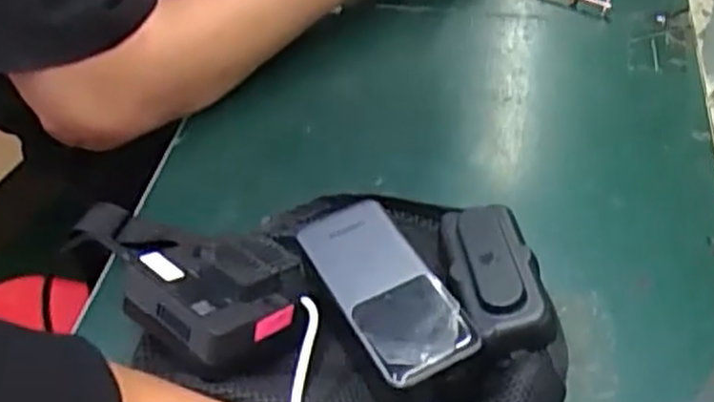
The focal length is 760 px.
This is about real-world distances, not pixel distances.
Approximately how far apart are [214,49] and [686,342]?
0.385 m

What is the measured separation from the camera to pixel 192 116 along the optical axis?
0.585 meters

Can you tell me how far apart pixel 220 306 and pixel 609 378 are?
220 millimetres

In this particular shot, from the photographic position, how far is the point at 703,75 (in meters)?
0.586

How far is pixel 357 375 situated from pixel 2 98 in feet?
1.780

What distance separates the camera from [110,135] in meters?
0.561

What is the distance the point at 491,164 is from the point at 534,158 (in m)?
0.033

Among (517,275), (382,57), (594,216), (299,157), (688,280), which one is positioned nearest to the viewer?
(517,275)

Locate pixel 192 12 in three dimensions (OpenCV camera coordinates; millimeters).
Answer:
(-112, -132, 559)

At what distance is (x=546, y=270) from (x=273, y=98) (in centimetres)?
25.3

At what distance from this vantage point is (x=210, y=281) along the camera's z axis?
426 millimetres

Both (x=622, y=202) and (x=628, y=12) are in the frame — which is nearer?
(x=622, y=202)

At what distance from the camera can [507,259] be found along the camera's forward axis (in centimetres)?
42.2

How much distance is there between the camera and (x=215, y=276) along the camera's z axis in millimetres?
427

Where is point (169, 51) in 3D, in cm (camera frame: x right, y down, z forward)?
(-12.5, -10.3, 55.1)

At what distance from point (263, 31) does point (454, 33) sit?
15.9 centimetres

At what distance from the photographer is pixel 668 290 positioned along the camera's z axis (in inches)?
17.91

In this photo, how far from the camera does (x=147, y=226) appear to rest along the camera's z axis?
20.60 inches

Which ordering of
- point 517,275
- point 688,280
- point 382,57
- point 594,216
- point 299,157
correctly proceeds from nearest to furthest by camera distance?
point 517,275
point 688,280
point 594,216
point 299,157
point 382,57

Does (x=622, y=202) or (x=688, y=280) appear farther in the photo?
(x=622, y=202)

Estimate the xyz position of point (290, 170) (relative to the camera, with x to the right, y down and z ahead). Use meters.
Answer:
(-0.045, -0.022, 0.560)

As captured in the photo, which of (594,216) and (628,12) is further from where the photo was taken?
(628,12)

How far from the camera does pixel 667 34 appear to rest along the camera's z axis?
62.2cm
